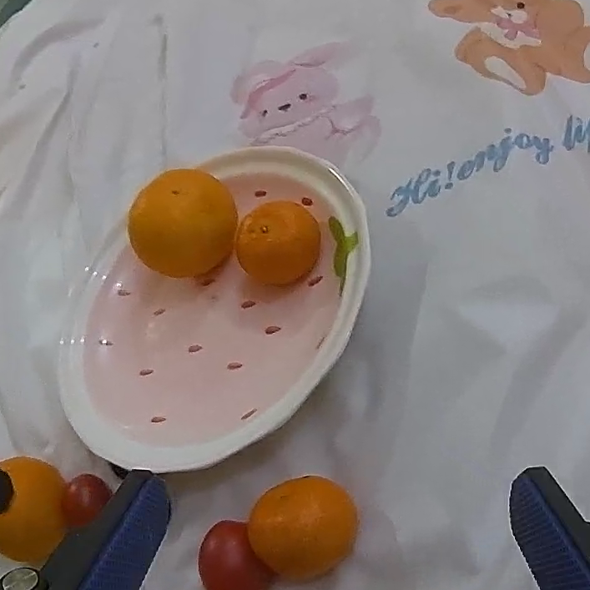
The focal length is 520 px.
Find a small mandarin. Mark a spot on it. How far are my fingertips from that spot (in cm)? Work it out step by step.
Where the fingertips would meet: pixel (343, 481), depth ≈ 12.9 cm
Small mandarin: pixel (277, 241), depth ≈ 25.1 cm
Forward = object depth - fingertip depth = 25.1 - 12.9 = 12.2 cm
Right of the fingertips ≈ -3.2 cm
Down from the fingertips ≈ -8.5 cm
Straight-line distance = √(forward² + right² + down²) = √(12.2² + (-3.2)² + (-8.5)²) = 15.2 cm
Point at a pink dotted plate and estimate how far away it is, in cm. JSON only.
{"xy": [92, 417], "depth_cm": 25.4}
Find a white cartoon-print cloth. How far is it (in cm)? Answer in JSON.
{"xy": [526, 33], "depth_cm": 26.8}
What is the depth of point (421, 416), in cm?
20.6
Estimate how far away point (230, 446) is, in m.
0.212
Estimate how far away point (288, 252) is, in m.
0.252
